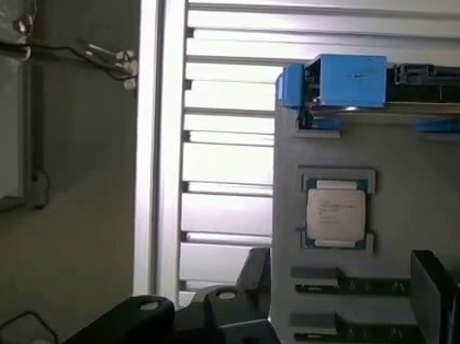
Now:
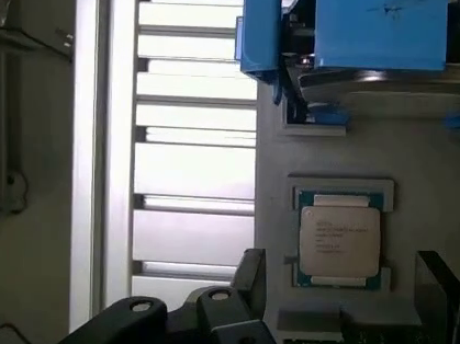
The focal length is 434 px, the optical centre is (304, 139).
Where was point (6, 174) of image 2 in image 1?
[31, 172]
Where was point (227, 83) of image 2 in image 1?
[253, 98]
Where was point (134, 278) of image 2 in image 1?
[182, 245]
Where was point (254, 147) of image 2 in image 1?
[273, 146]
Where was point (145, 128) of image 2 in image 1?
[189, 132]
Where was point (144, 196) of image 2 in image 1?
[189, 183]
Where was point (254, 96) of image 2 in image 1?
[273, 108]
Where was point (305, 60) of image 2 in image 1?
[314, 100]
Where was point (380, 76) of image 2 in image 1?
[354, 107]
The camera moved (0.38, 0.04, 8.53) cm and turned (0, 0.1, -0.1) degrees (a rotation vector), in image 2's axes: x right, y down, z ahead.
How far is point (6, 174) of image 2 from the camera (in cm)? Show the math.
Same point in image 1: (31, 172)
Lens distortion: small
Without the rotation = (31, 172) rotated by (0, -0.1, 0.1) degrees = (30, 172)
Disparity in x = 30 - 6 = 24 px
Pixels from centre = 30 - 304 = -274 px
Depth = (focal length * move right - pixels from centre * move ahead) / disparity = (434 * 0.38 - (-274) * 8.53) / 24 = (164.92 - (-2337.22)) / 24 = 2502.14 / 24 = 104.3 cm
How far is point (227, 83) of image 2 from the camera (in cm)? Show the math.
Same point in image 1: (253, 98)
Lens distortion: small
Without the rotation = (253, 98) rotated by (0, -0.1, 0.1) degrees = (252, 98)
Disparity in x = 252 - 227 = 25 px
Pixels from centre = 252 - 304 = -52 px
Depth = (focal length * move right - pixels from centre * move ahead) / disparity = (434 * 0.38 - (-52) * 8.53) / 25 = (164.92 - (-443.56)) / 25 = 608.48 / 25 = 24.3 cm
